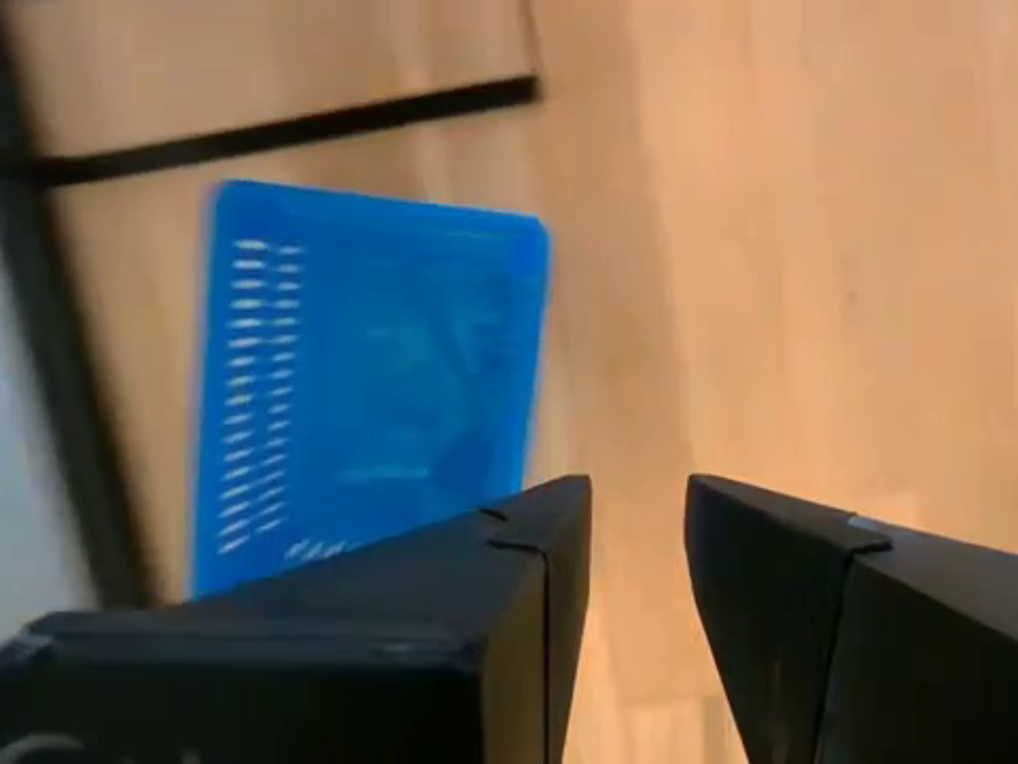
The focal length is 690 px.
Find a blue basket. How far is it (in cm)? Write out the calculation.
Position in the image: (376, 308)
Opposite edges: (202, 386), (530, 406)
Size in pixels = sqrt((530 - 202)**2 + (406 - 386)**2) = 329 px
Physical size ~ 13.2 cm
Depth = focal length * physical size / size in pixels = 690 * 13.2 / 329 = 27.7 cm
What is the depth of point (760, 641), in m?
0.07
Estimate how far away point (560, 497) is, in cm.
9.1
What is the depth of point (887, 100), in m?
0.28
